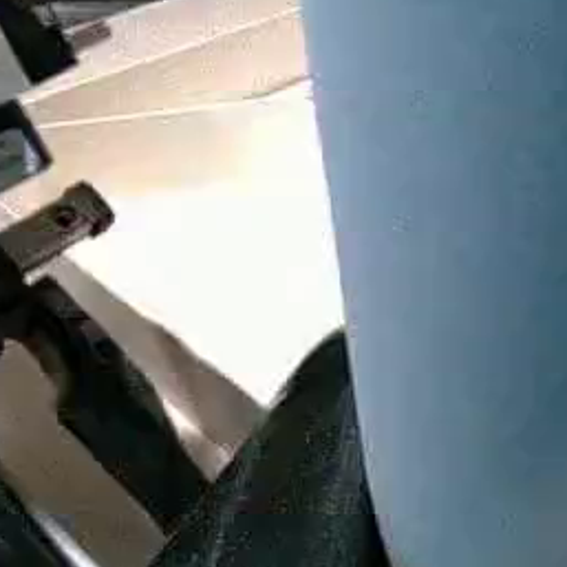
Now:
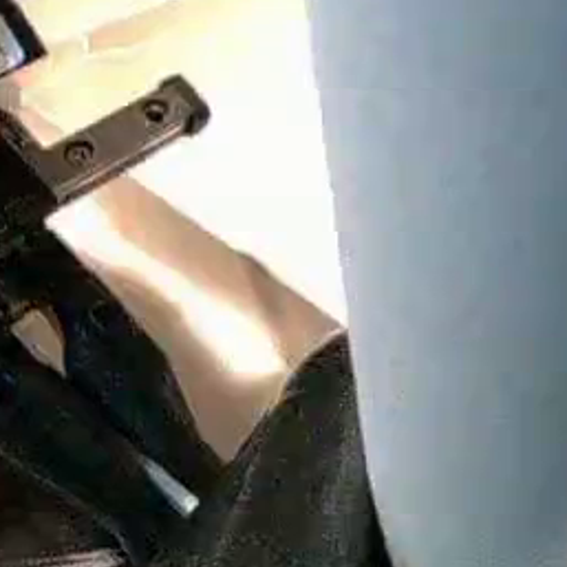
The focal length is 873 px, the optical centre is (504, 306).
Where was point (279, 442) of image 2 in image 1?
on the gripper
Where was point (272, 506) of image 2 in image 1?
on the gripper
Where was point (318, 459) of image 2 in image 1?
on the gripper
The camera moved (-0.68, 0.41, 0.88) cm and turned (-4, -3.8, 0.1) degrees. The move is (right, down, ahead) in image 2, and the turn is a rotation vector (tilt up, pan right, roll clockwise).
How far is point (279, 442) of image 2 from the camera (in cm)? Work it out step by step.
Same point in image 1: it moves with the camera, so can't triangulate
Depth ~ 7.5 cm
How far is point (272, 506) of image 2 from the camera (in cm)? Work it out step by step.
Same point in image 1: it moves with the camera, so can't triangulate
Depth ~ 6.8 cm
